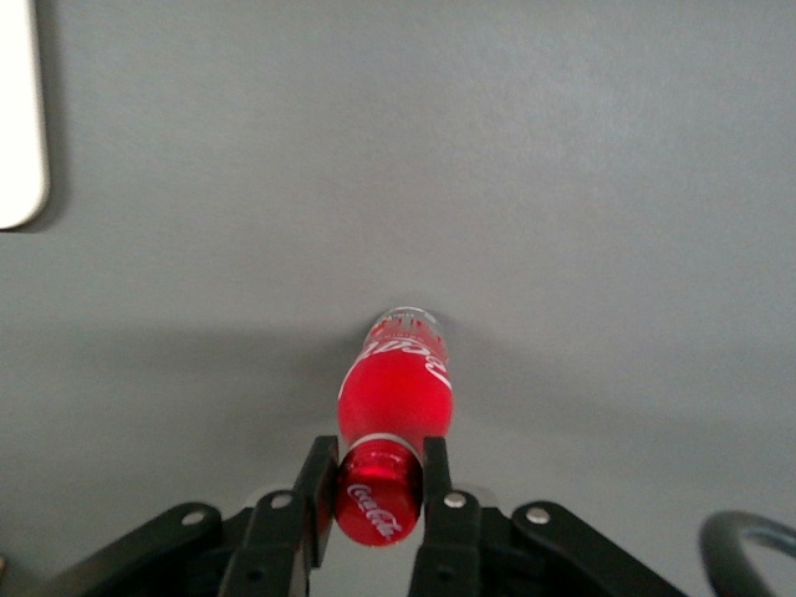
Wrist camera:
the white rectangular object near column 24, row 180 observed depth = 0.31 m
